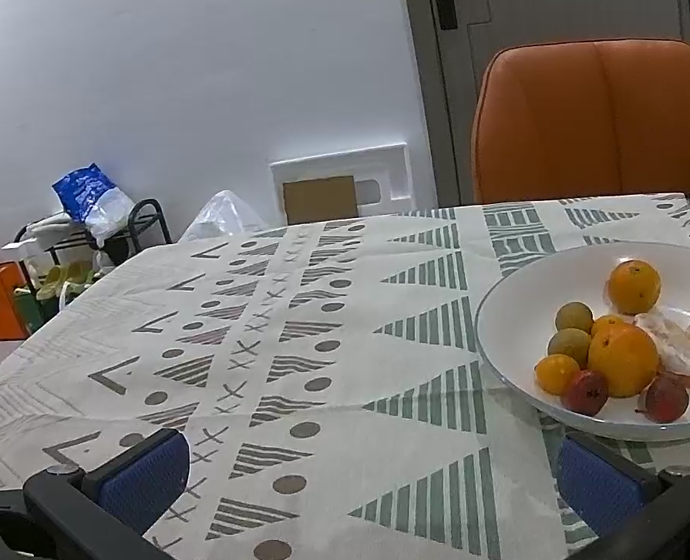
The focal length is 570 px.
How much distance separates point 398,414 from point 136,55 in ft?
6.309

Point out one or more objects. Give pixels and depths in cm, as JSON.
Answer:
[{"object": "shallow white ceramic bowl", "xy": [516, 296], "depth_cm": 38.0}]

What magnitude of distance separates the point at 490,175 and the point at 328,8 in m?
1.189

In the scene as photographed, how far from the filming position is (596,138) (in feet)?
2.652

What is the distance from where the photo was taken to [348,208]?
1902 mm

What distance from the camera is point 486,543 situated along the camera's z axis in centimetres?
24.0

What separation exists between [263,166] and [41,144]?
0.981m

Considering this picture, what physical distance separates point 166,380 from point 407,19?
1548mm

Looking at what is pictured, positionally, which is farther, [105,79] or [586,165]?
[105,79]

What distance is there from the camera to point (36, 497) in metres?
0.074

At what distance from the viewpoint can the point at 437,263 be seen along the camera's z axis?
511mm

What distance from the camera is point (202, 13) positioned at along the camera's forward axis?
1756 mm

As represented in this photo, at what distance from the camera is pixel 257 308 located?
50.7cm

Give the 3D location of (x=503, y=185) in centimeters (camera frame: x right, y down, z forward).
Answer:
(21.8, -13.3, 77.2)

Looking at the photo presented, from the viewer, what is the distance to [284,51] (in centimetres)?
177.1

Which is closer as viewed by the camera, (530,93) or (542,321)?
(542,321)

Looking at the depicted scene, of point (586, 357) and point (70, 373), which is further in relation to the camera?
point (70, 373)

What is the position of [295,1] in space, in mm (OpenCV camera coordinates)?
(-164, -891, 1689)
